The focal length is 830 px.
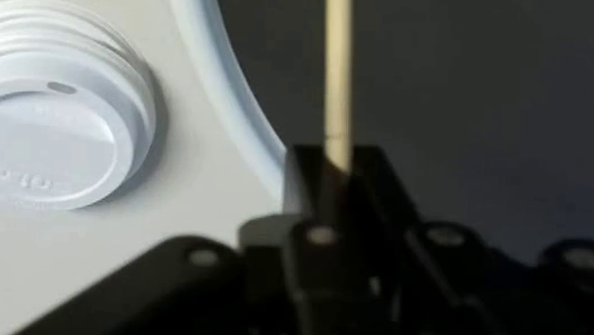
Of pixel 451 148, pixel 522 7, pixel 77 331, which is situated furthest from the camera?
pixel 451 148

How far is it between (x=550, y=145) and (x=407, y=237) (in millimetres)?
232

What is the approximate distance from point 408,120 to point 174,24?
3.98 inches

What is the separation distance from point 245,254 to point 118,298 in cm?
2.8

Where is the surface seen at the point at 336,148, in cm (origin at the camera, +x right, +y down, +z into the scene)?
(0.7, -0.4, 16.4)

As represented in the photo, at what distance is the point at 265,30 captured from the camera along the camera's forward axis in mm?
312

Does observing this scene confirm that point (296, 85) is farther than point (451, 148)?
No

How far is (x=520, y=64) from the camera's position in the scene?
33.0cm

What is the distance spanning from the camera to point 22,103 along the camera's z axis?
312mm

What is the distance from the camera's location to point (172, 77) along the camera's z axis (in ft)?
1.123

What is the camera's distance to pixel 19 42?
1.010 feet

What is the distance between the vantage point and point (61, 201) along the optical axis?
0.350 m

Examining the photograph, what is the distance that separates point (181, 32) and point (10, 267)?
0.164 metres

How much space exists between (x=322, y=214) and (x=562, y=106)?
0.227 metres

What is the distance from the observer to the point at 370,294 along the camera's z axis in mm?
109

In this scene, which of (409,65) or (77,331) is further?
(409,65)

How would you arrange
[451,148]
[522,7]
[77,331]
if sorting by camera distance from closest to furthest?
1. [77,331]
2. [522,7]
3. [451,148]

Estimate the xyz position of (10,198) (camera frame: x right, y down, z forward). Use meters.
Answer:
(-0.122, 0.013, 0.345)

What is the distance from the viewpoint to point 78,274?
0.400 metres

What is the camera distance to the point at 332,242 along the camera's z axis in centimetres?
12.9

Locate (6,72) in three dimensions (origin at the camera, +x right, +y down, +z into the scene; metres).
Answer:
(-0.111, -0.036, 0.305)

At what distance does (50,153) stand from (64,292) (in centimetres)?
10.3
